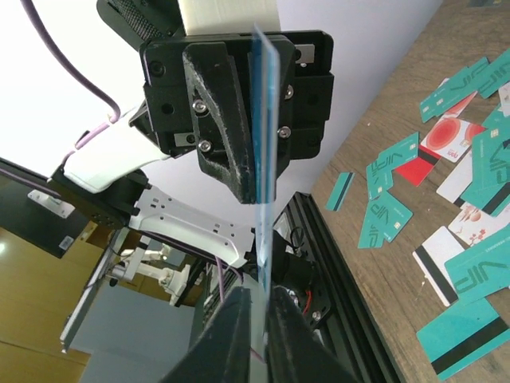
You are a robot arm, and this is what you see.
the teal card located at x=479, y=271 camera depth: 317 millimetres
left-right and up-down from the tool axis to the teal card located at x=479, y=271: right 229 millimetres, then down 138 millimetres
